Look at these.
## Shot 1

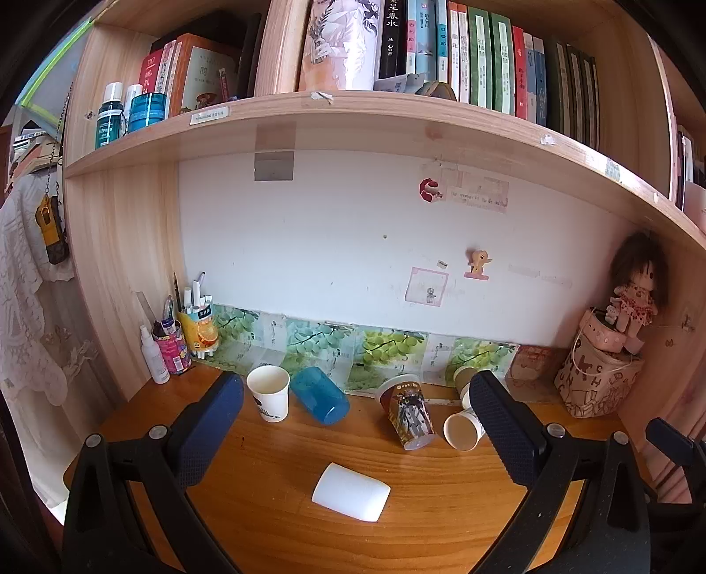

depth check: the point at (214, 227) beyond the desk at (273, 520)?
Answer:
yes
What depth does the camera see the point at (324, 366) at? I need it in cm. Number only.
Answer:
58
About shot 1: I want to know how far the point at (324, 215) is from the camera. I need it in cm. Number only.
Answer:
48
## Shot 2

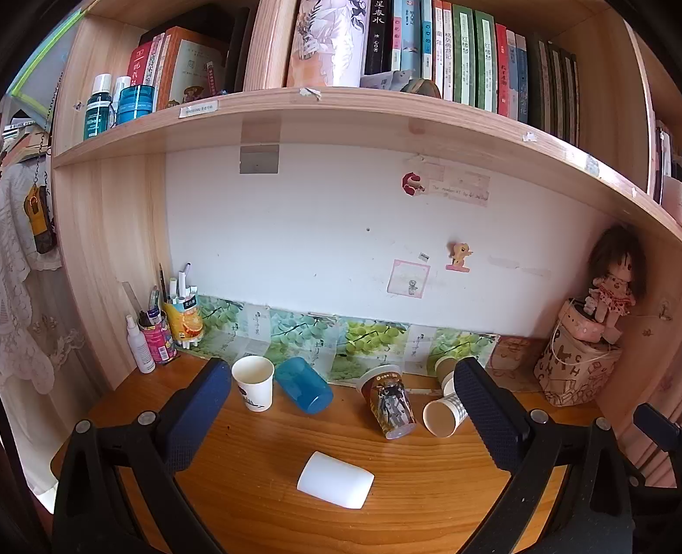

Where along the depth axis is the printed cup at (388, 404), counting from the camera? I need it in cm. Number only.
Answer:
39
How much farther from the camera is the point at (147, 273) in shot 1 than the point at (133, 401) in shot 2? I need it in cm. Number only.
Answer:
7
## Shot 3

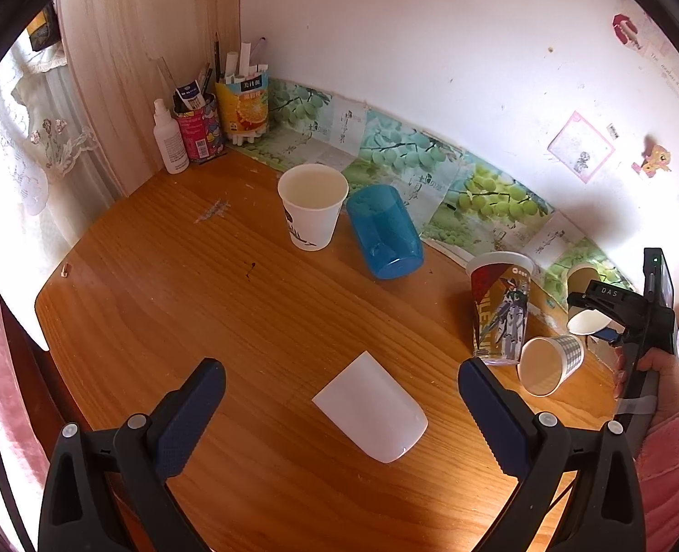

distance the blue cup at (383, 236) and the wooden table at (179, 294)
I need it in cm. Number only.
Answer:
24
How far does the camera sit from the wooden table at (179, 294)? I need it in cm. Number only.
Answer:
29
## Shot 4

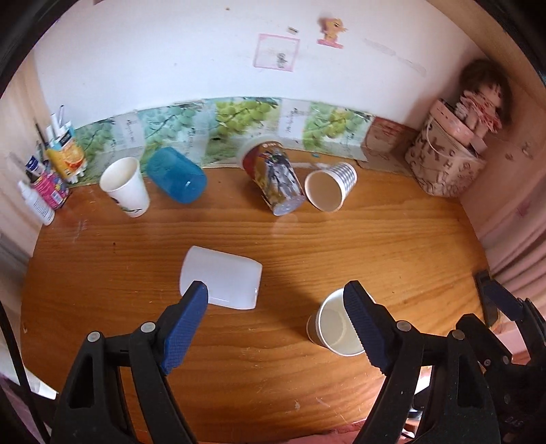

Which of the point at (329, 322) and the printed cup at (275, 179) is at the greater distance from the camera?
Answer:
printed cup at (275, 179)
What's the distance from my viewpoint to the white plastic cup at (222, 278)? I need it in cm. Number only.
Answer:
22
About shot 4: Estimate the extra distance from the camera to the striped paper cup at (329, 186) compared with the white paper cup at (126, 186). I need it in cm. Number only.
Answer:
8
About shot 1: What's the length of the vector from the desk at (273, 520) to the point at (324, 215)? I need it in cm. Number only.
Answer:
50
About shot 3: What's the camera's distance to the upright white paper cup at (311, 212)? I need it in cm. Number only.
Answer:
26
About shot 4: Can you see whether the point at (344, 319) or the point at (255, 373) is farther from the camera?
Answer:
point at (344, 319)
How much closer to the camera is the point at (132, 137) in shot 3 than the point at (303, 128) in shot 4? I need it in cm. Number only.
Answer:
13
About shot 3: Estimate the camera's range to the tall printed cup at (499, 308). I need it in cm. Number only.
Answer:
26
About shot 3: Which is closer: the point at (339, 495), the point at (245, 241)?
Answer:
point at (339, 495)
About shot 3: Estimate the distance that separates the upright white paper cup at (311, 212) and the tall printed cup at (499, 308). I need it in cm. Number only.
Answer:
21
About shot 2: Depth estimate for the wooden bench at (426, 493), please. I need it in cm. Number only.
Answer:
29
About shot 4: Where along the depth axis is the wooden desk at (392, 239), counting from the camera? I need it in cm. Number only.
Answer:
34
